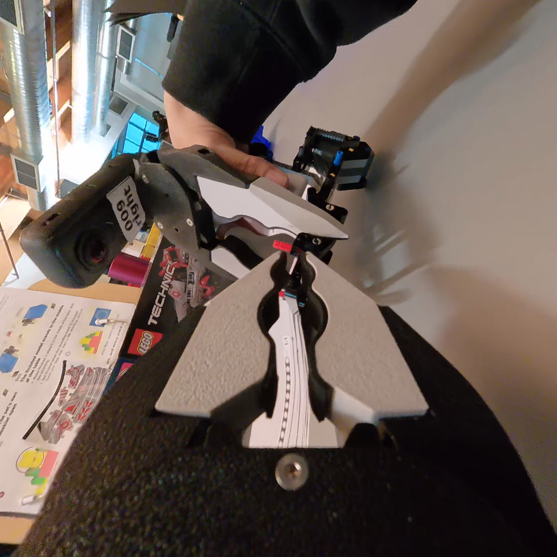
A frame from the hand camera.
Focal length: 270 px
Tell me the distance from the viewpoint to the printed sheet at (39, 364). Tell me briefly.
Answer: Approximately 427 mm.
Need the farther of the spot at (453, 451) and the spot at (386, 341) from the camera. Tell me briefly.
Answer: The spot at (386, 341), it's more distant.
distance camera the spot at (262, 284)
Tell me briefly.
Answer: Roughly 108 mm.
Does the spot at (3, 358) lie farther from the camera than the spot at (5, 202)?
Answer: No.
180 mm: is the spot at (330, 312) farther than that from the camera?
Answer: No.
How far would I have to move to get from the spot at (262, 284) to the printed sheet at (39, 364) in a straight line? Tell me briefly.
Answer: It's about 486 mm.
